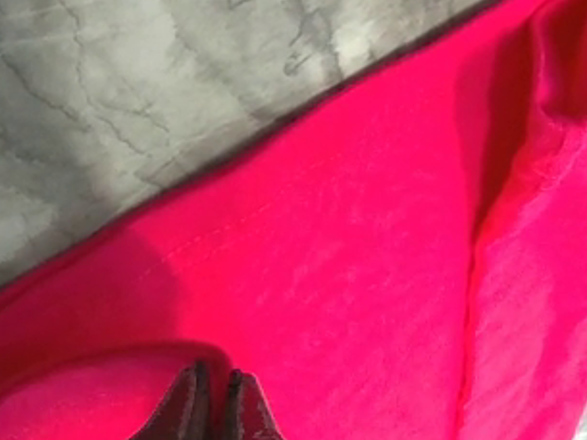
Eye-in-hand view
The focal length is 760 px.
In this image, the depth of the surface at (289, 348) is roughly 8.5 in.
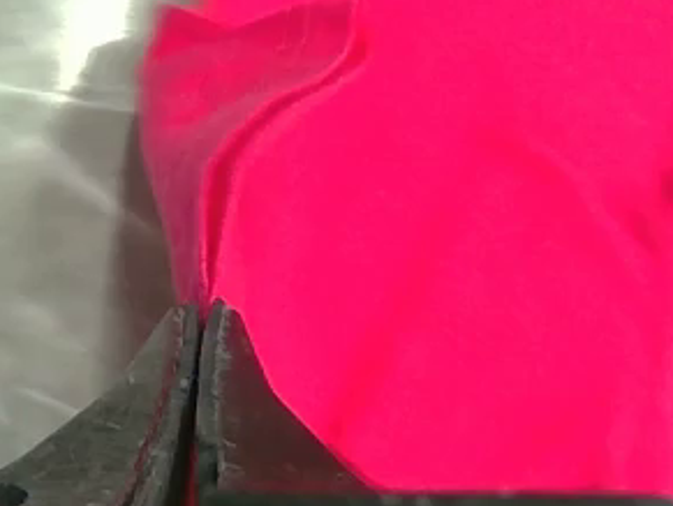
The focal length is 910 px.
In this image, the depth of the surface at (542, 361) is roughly 17.3 in.
